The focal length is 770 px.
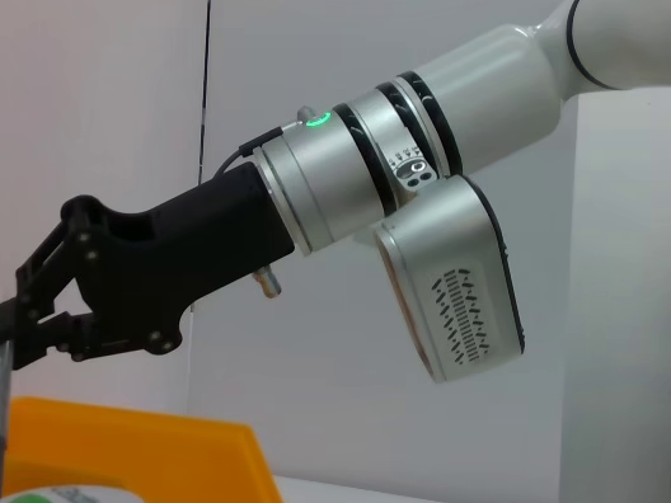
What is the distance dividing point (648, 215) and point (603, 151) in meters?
0.23

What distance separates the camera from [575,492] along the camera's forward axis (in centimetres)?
239.8

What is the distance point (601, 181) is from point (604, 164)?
5.1 cm

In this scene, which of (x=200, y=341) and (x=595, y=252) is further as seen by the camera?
(x=595, y=252)

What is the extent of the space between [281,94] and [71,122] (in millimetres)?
259

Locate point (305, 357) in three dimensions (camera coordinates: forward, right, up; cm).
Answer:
(81.9, -3.2, -11.3)

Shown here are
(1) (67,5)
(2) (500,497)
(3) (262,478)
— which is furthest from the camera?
(2) (500,497)

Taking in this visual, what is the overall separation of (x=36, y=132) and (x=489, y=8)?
453 mm

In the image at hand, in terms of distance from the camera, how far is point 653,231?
7.701 ft

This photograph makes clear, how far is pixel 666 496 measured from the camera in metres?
2.33

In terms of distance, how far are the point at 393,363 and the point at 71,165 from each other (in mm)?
367

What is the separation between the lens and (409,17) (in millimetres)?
805

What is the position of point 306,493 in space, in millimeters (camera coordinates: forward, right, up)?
(759, -28, -237)

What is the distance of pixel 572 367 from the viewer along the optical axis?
240.6 cm

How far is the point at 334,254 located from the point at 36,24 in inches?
14.26

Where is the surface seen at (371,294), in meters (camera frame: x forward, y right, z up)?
(0.804, 0.038, -0.044)

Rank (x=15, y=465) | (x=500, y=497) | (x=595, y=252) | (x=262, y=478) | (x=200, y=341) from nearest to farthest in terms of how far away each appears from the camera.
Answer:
(x=15, y=465) < (x=262, y=478) < (x=500, y=497) < (x=200, y=341) < (x=595, y=252)

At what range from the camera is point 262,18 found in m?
0.85

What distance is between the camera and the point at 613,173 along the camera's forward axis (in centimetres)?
238.3

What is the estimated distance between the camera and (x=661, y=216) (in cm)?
234.2

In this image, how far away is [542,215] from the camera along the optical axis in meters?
0.76

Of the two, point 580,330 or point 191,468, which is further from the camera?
point 580,330

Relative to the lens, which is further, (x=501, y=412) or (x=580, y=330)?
(x=580, y=330)
